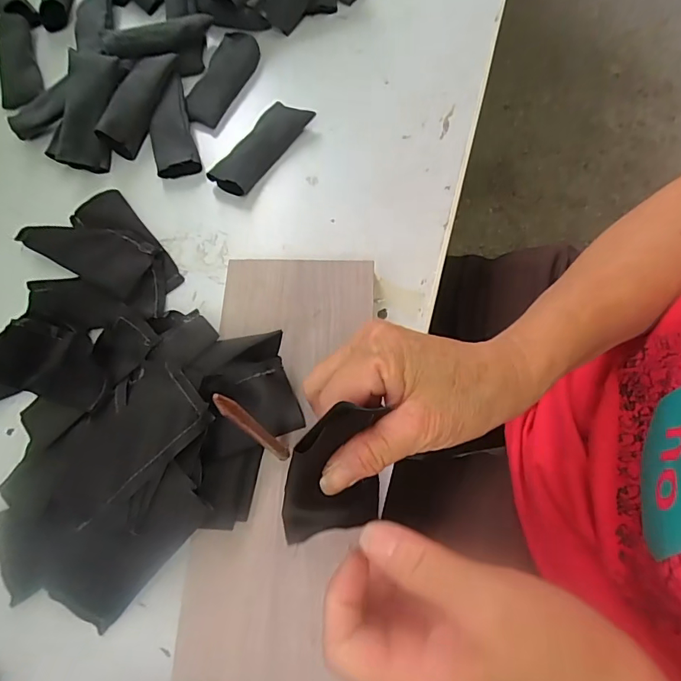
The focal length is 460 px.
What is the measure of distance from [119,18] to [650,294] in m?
0.586

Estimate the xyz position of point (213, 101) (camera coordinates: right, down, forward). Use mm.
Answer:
(-122, -229, 444)

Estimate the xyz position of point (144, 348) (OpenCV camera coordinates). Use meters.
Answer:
(-0.146, 0.006, 0.345)

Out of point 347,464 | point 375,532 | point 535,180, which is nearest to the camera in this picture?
point 375,532

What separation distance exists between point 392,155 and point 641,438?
12.07 inches

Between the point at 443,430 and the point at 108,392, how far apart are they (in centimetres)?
24.7

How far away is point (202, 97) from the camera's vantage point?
441 millimetres

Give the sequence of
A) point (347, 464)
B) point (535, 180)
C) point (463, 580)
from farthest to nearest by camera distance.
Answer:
point (535, 180) > point (347, 464) > point (463, 580)

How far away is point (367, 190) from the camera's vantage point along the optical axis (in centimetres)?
41.9

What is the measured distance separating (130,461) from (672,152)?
160.3cm

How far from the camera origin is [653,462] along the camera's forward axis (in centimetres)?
23.6

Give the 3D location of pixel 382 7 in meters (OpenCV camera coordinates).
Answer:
(0.046, -0.364, 0.505)

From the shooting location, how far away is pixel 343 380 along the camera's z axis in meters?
0.215

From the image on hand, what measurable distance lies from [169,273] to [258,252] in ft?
0.251

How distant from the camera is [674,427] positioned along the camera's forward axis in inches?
9.07

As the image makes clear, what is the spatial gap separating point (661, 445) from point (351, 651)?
18.2cm

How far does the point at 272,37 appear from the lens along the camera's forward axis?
47.8 cm

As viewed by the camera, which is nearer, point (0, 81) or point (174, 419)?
point (174, 419)

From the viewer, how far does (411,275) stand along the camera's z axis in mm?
388

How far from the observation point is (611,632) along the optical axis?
0.176 metres

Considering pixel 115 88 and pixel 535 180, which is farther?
pixel 535 180

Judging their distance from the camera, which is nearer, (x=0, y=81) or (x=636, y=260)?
(x=636, y=260)

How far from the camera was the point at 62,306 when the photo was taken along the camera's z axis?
1.260 ft
